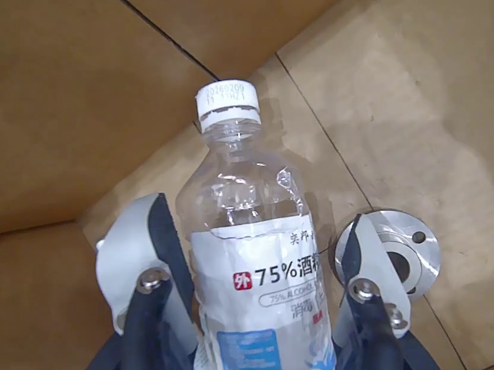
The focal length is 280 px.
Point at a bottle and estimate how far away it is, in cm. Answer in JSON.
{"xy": [242, 211], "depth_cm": 10.8}
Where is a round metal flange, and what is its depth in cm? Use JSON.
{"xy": [410, 245], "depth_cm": 16.0}
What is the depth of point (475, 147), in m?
0.15
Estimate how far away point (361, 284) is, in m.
0.10
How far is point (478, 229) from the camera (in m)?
0.16
